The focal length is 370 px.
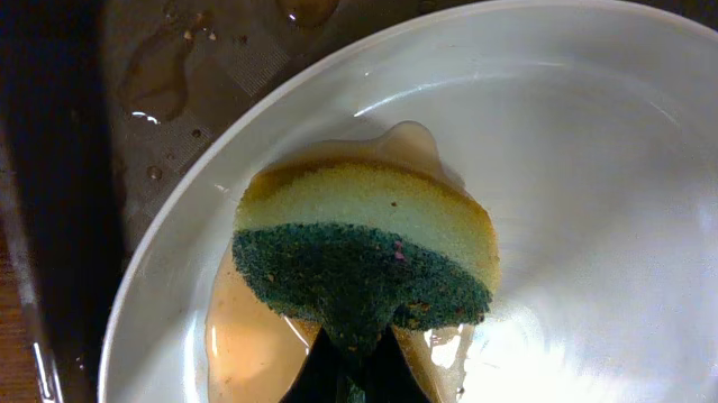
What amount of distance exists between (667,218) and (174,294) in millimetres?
135

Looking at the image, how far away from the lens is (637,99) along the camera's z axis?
0.087m

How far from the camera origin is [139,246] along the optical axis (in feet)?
0.293

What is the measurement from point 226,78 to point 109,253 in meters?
0.053

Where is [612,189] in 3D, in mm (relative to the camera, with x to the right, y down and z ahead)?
(67, -3, 95)

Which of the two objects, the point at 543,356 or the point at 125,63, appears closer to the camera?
the point at 125,63

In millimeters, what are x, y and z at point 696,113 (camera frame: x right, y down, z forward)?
(84, -22, 90)

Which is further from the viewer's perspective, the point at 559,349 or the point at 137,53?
the point at 559,349

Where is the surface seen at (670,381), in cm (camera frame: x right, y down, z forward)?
(10.5, 6.1, 12.2)

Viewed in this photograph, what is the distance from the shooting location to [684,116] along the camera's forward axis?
9.0cm

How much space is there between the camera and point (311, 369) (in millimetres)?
65

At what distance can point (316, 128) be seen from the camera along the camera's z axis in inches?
3.33

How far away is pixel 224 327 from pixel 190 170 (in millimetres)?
43

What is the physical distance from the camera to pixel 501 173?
9.1 cm

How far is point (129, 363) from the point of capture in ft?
0.313

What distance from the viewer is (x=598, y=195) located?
0.312 ft

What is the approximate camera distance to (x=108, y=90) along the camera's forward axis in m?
0.081

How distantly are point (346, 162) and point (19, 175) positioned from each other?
76 millimetres

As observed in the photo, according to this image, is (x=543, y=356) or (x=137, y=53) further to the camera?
(x=543, y=356)

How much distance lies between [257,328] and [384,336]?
0.129 feet

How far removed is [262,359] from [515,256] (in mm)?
75
